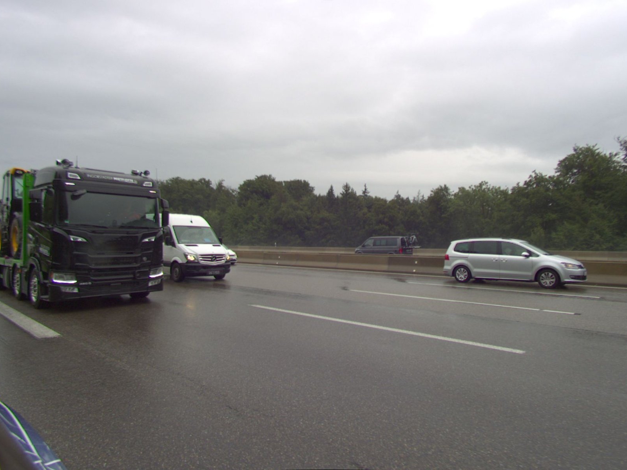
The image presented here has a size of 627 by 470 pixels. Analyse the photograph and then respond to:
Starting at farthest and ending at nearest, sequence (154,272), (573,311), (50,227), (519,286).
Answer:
(519,286)
(154,272)
(50,227)
(573,311)

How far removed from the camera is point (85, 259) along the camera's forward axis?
8.80m

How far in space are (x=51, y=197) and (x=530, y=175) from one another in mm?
75928

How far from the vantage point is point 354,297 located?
1056cm

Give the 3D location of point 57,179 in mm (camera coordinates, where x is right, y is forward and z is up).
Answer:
(-5502, 8670, 1166)

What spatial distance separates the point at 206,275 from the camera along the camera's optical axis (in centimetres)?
1477

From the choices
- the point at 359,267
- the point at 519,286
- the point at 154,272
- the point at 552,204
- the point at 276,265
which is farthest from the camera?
the point at 552,204

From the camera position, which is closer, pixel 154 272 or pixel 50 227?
pixel 50 227

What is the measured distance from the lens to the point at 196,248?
15.0 metres

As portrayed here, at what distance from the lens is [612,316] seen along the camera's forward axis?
726cm

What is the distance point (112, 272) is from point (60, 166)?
255cm

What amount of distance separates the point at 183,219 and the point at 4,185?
18.9ft

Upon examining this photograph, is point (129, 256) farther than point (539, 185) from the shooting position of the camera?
No

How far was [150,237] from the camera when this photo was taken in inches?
389

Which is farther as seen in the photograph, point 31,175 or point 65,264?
point 31,175

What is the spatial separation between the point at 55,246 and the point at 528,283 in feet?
44.3

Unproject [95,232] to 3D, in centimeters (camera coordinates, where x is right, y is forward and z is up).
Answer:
(-489, 901, 6)

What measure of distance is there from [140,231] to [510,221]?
7096 cm

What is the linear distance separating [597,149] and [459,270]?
7496 centimetres

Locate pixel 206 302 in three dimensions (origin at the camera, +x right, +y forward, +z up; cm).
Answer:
(-394, 1468, -243)

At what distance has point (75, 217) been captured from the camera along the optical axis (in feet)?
35.0

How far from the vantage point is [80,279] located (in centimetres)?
880

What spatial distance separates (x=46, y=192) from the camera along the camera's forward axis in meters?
10.0
